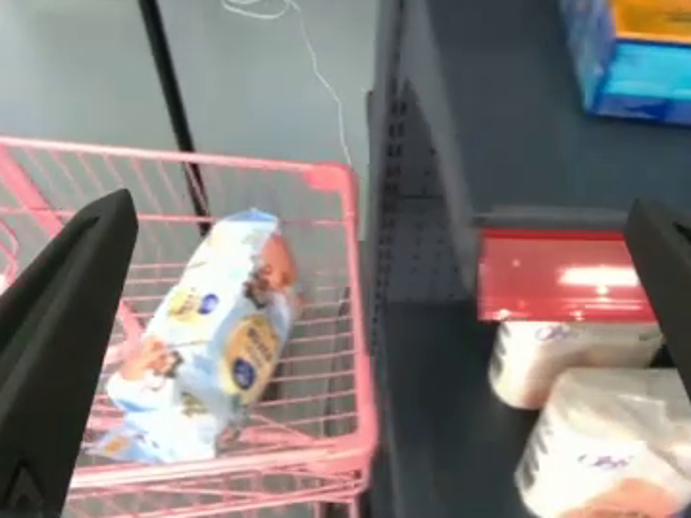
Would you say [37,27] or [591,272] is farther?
[37,27]

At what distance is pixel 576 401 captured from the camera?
514mm

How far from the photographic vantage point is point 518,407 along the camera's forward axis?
2.274 ft

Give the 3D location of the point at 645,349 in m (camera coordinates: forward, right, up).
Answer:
(0.610, 0.283, -0.086)

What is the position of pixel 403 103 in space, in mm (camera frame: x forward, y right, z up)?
(572, 51, 141)

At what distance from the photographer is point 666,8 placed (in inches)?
11.96

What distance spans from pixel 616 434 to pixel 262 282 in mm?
318

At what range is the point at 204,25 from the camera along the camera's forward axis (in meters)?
2.117

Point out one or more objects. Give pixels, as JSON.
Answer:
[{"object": "pale cable", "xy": [289, 2]}]

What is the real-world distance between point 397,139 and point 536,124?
0.286 m

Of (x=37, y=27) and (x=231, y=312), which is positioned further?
(x=37, y=27)

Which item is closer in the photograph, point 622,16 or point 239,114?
point 622,16

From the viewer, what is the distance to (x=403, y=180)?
0.640m

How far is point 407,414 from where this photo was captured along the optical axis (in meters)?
0.684

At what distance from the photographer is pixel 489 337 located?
75.0cm

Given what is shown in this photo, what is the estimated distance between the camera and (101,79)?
1924 millimetres

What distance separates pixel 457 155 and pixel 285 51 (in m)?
1.847

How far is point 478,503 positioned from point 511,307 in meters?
0.418
